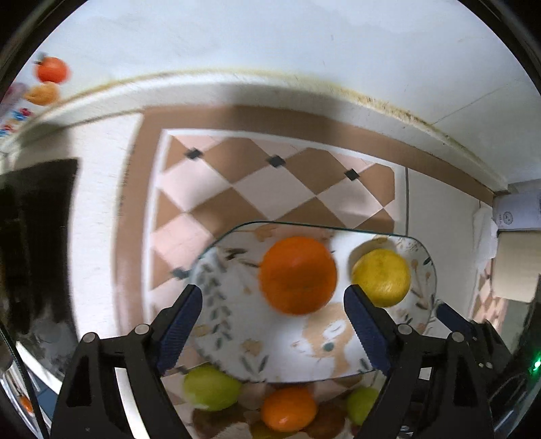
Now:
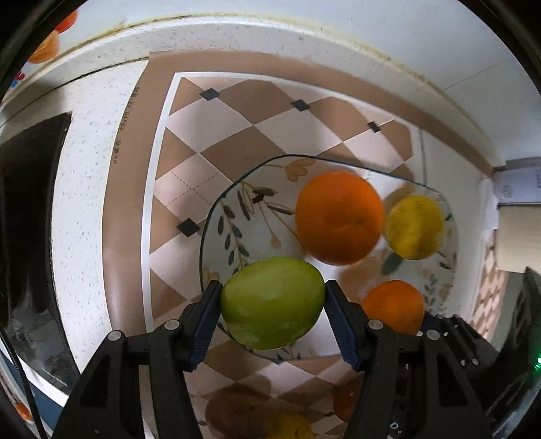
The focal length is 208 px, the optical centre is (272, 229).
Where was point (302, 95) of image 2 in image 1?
[278, 149]
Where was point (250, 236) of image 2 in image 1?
[226, 285]
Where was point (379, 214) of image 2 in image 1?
[331, 276]
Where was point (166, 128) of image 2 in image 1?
[158, 187]
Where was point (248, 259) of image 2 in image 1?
[224, 302]
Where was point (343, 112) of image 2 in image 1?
[319, 164]
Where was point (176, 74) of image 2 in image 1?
[165, 131]
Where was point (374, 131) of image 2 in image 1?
[352, 179]
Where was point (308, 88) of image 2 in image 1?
[285, 141]
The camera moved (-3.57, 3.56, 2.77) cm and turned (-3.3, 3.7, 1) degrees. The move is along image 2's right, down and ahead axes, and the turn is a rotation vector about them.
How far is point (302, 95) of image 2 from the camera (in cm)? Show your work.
Same point in image 1: (278, 149)
Lens distortion: too large to triangulate
Estimated depth ~ 16.4 cm
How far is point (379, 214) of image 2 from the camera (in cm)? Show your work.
Same point in image 1: (331, 276)
Lens distortion: too large to triangulate
Estimated depth ~ 12.0 cm
